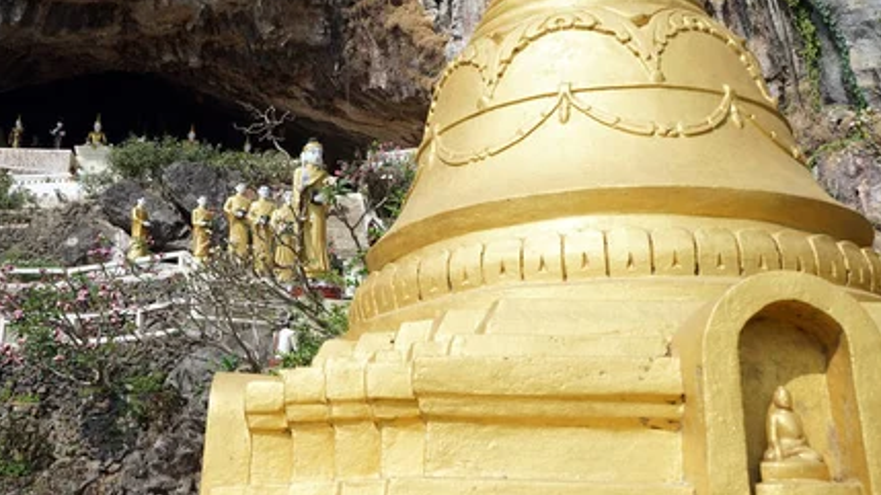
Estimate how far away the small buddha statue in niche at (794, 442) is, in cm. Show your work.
Endpoints: (783, 385), (783, 481)
Real span ≈ 22.9 cm
Span in pixels = 481 − 385 = 96 px
Focal length ≈ 940 px
Distance = focal length × real span / span in pixels = 940 × 22.9 / 96 = 224.2 cm
